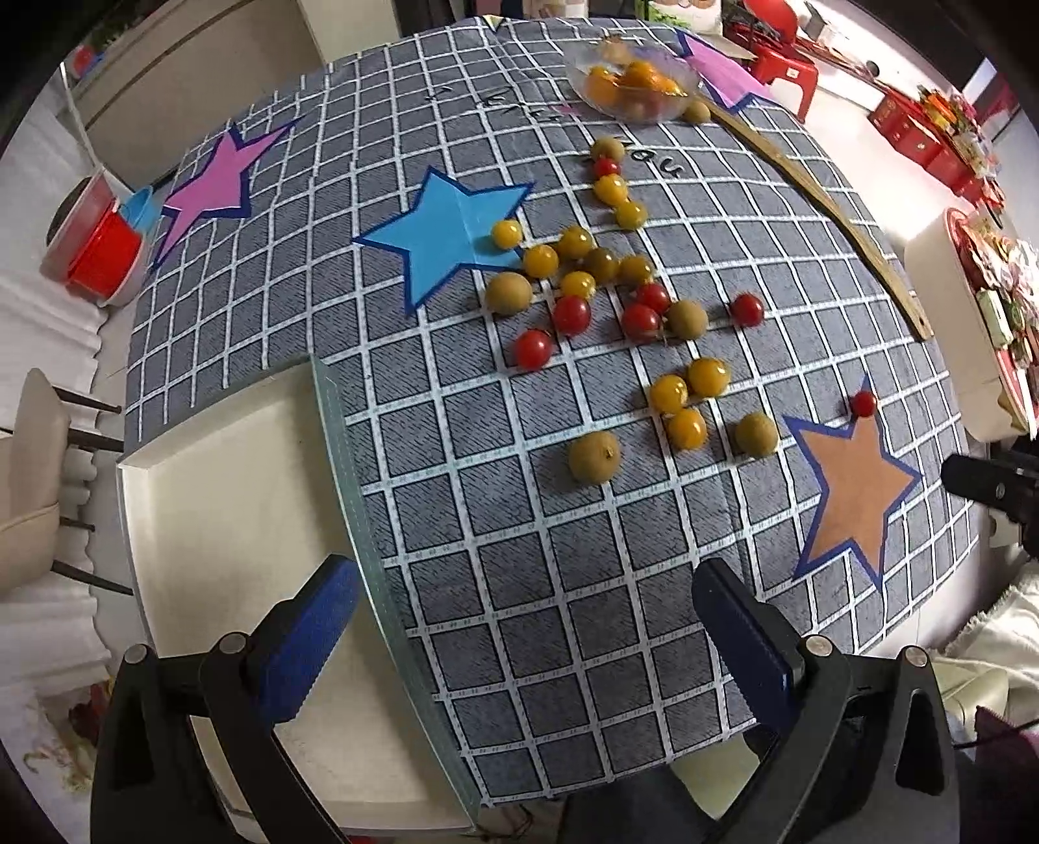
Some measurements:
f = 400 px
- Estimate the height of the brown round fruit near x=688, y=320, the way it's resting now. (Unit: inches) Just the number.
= 0.8
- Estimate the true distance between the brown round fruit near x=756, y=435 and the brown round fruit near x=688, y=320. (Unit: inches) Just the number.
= 3.0
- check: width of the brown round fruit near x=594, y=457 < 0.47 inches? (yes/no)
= no
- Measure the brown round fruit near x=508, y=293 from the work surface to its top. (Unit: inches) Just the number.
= 0.8
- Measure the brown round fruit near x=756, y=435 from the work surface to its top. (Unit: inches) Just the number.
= 0.8
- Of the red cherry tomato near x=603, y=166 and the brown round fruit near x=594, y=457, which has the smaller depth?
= brown round fruit
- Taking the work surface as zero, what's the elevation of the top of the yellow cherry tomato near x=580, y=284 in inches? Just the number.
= 0.6
